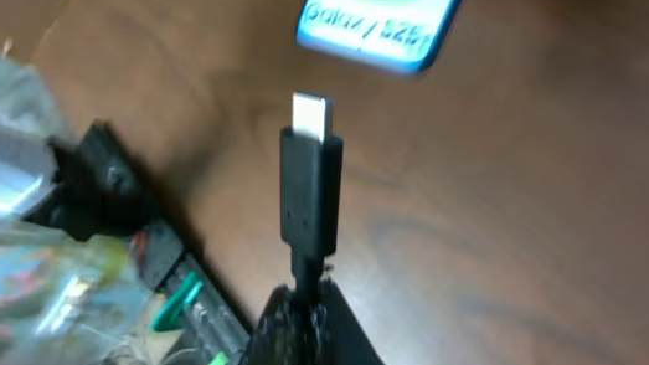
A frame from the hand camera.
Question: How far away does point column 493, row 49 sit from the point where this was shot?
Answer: approximately 38.0 cm

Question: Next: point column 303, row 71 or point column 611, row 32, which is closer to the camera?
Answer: point column 611, row 32

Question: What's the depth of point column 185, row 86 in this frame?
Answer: approximately 54.9 cm

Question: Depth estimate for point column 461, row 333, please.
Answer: approximately 33.5 cm

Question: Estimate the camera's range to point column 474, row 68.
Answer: approximately 38.3 cm

